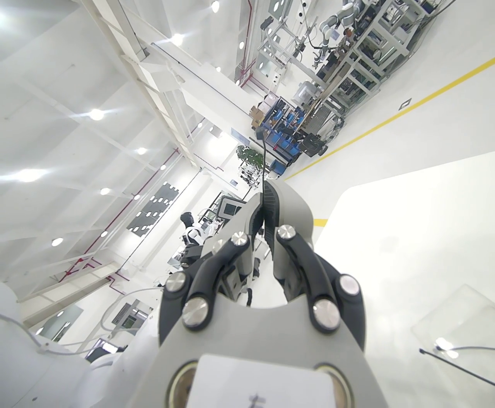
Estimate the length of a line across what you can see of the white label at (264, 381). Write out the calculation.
Actual size ≈ 3.6 cm
Opposite edges: (193, 381), (331, 381)
Size in the image = 331 − 193 = 138 px
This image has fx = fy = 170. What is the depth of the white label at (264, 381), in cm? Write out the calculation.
Distance = focal length × actual size / size in the image = 170 × 3.6 / 138 = 4.4 cm
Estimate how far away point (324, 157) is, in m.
3.41
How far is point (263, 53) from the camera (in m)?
3.72
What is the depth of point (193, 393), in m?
0.04
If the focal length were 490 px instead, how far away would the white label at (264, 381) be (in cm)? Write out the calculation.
Distance = focal length × actual size / size in the image = 490 × 3.6 / 138 = 12.8 cm
